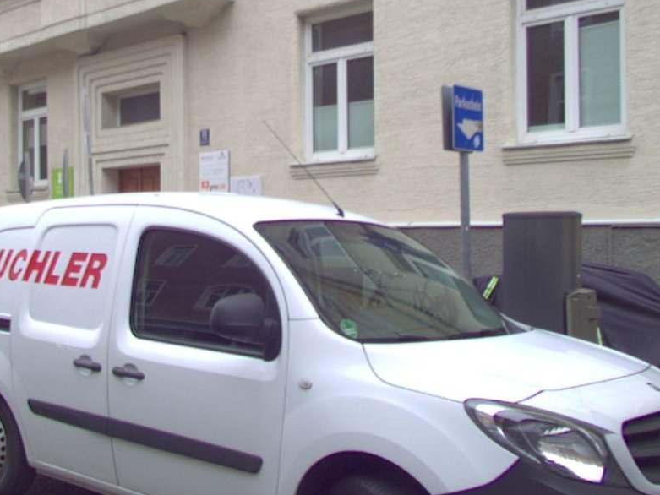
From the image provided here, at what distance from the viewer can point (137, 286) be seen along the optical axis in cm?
405

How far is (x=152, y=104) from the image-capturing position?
1497 centimetres

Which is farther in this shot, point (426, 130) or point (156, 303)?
point (426, 130)

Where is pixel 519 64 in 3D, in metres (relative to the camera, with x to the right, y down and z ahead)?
(2.08, -2.01, 9.82)

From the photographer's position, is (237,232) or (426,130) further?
(426,130)

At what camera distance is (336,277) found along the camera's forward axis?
3.41 metres

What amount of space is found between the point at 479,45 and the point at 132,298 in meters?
6.87

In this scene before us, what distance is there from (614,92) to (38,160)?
34.2 feet

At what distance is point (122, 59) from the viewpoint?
13.5m

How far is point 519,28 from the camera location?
9.82 metres

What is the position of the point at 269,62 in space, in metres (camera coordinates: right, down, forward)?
(-0.87, -2.50, 11.69)

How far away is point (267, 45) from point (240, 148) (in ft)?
4.79

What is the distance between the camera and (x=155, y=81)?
13.1 m

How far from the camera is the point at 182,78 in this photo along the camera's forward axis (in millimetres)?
12639

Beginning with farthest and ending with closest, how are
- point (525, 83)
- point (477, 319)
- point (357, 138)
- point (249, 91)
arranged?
point (249, 91), point (357, 138), point (525, 83), point (477, 319)

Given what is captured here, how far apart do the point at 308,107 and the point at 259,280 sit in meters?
8.20

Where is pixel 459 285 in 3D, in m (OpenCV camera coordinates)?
(0.69, 0.20, 4.79)

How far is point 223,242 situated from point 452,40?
6.86 m

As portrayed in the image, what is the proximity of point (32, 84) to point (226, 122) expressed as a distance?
5.32 m

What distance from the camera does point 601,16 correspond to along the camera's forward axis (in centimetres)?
937

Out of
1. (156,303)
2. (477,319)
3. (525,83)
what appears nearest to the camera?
(156,303)

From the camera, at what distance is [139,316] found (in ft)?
13.1

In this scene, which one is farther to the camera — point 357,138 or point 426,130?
point 357,138
